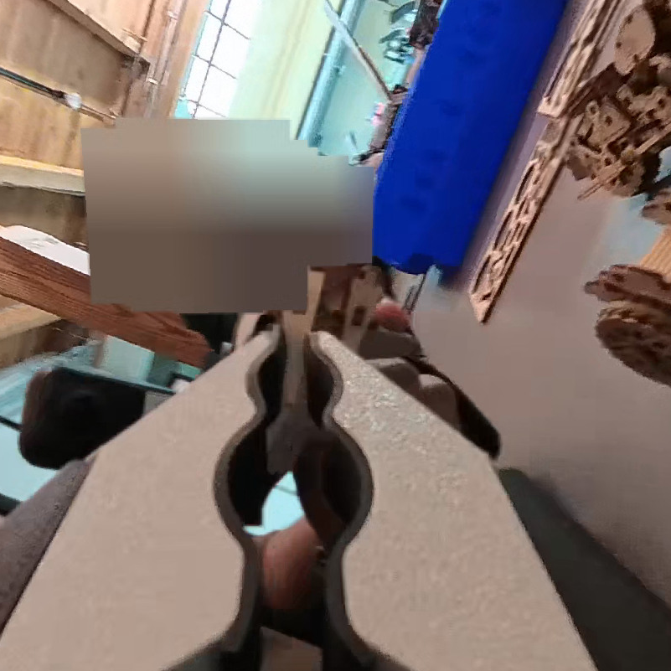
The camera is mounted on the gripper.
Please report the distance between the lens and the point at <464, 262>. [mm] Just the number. 665
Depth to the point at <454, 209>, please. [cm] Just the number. 67.4
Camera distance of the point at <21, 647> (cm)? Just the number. 6.5
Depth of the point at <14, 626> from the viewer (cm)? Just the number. 6.7
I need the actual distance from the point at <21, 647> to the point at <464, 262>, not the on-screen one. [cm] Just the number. 62.7
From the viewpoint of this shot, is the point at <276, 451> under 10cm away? no
